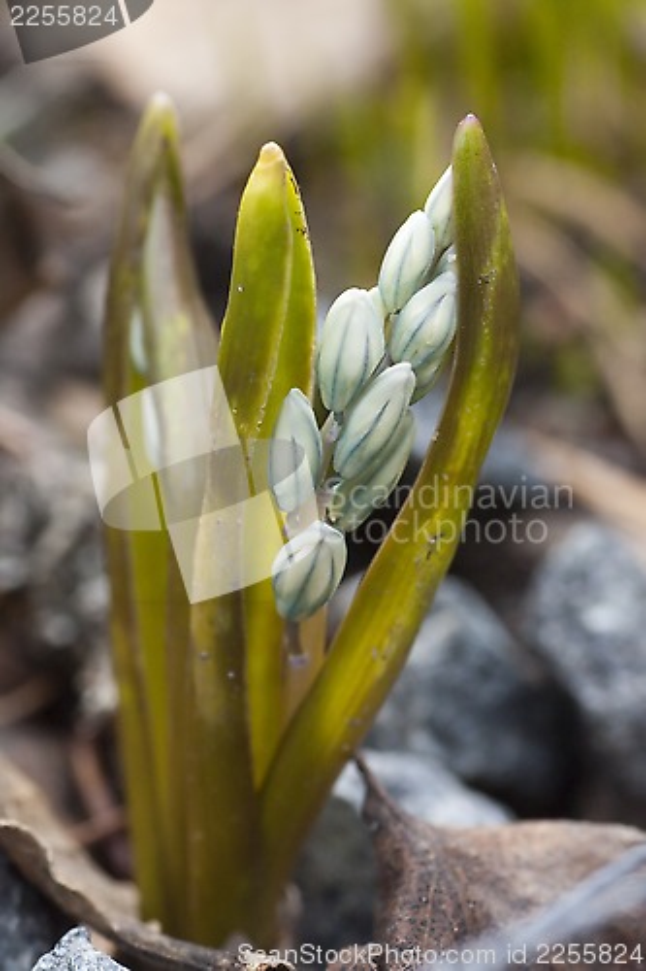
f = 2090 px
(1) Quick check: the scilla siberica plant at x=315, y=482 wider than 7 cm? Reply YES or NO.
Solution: NO.
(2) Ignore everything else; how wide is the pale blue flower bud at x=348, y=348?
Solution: Approximately 0.5 cm.
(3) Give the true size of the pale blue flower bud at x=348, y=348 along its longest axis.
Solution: Approximately 1.1 cm.
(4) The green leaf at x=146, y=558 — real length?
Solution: Approximately 8.5 cm.
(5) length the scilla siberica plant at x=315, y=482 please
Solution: Approximately 8.0 cm.
